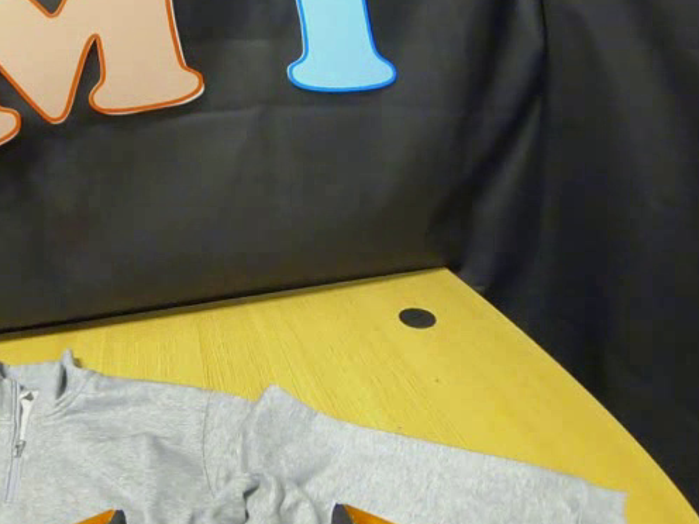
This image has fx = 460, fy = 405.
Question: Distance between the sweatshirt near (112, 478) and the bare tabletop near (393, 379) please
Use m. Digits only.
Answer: 0.335

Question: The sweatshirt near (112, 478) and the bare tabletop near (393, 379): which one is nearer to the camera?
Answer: sweatshirt

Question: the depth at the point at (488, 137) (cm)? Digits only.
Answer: 75.1

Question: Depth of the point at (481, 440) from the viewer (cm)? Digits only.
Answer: 43.2

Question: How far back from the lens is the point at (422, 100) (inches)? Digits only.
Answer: 26.4

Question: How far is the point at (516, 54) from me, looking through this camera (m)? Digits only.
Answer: 0.740

